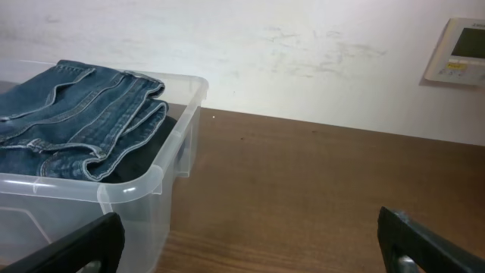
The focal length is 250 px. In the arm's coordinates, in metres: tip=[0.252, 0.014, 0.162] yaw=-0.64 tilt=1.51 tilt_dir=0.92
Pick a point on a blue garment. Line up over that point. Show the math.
Blue garment: at (70, 133)
Spot straight below the gripper: below the image
Error right in the image ≈ -0.167 m
Error up in the image ≈ 0.149 m
Image right, in the arm's axes = (cos(yaw), sin(yaw)) = (cos(-0.64), sin(-0.64)) = (0.802, -0.597)
Image up, in the arm's axes = (-sin(yaw), cos(yaw)) = (0.597, 0.802)
Move = error right × image right + error up × image up = -0.167 × (0.802, -0.597) + 0.149 × (0.597, 0.802) = (-0.045, 0.219) m
Goal = tip + move = (0.252, 0.014) + (-0.045, 0.219) = (0.207, 0.233) m
Length of the move = √((-0.045)² + 0.219²) = 0.224 m
Lined up before moving (within 0.02 m)? 0.224 ≥ 0.02, so no
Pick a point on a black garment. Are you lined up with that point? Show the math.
Black garment: at (133, 165)
Spot straight below the gripper: below the image
Error right in the image ≈ -0.104 m
Error up in the image ≈ 0.142 m
Image right, in the arm's axes = (cos(yaw), sin(yaw)) = (cos(-0.64), sin(-0.64)) = (0.802, -0.597)
Image up, in the arm's axes = (-sin(yaw), cos(yaw)) = (0.597, 0.802)
Move = error right × image right + error up × image up = -0.104 × (0.802, -0.597) + 0.142 × (0.597, 0.802) = (0.001, 0.176) m
Goal = tip + move = (0.252, 0.014) + (0.001, 0.176) = (0.253, 0.190) m
Length of the move = √(0.001² + 0.176²) = 0.176 m
Lined up (within 0.02 m)? 0.176 ≥ 0.02, so no
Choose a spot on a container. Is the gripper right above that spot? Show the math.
Container: at (49, 205)
Spot straight below the gripper: below the image
Error right in the image ≈ -0.137 m
Error up in the image ≈ 0.069 m
Image right, in the arm's axes = (cos(yaw), sin(yaw)) = (cos(-0.64), sin(-0.64)) = (0.802, -0.597)
Image up, in the arm's axes = (-sin(yaw), cos(yaw)) = (0.597, 0.802)
Move = error right × image right + error up × image up = -0.137 × (0.802, -0.597) + 0.069 × (0.597, 0.802) = (-0.069, 0.137) m
Goal = tip + move = (0.252, 0.014) + (-0.069, 0.137) = (0.183, 0.151) m
Length of the move = √((-0.069)² + 0.137²) = 0.153 m
Lined up (within 0.02 m)? 0.153 ≥ 0.02, so no
